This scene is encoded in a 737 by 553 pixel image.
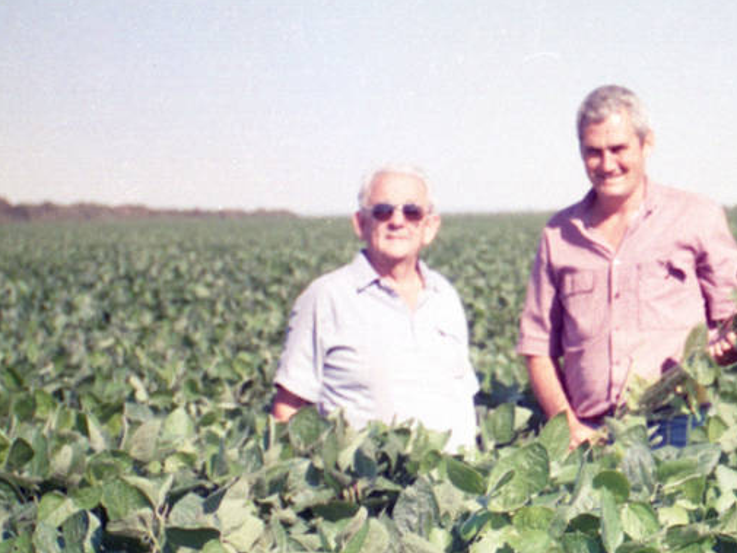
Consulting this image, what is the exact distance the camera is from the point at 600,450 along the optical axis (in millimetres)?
2371

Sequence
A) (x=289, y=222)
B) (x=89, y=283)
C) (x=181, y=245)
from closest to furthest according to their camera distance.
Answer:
(x=89, y=283)
(x=181, y=245)
(x=289, y=222)

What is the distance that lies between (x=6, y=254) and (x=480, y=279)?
1736 centimetres

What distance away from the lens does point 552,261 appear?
3.63 m

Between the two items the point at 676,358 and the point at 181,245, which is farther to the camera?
the point at 181,245

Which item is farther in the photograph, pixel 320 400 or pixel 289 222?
pixel 289 222

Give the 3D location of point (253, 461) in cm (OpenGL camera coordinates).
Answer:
(-26, -44, -227)

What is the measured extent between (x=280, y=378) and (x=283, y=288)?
461 inches

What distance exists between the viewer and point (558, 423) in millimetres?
1933

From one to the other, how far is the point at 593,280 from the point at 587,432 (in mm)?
697

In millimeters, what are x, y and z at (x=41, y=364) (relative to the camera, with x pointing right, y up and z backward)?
(-2048, -562, -6383)

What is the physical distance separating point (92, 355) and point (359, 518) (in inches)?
169

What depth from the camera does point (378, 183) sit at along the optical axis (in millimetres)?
3435

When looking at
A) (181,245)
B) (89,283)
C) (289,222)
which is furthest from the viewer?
(289,222)

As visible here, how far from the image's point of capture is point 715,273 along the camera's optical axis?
3.44 metres

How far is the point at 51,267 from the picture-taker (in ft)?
71.3

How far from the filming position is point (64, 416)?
2855 millimetres

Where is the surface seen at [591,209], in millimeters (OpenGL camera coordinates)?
(870, 261, -3530)

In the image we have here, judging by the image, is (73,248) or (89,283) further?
(73,248)

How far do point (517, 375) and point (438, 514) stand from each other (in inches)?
194

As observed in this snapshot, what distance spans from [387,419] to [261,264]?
654 inches

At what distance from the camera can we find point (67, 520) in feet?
5.79

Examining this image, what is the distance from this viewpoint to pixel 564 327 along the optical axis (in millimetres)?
3674
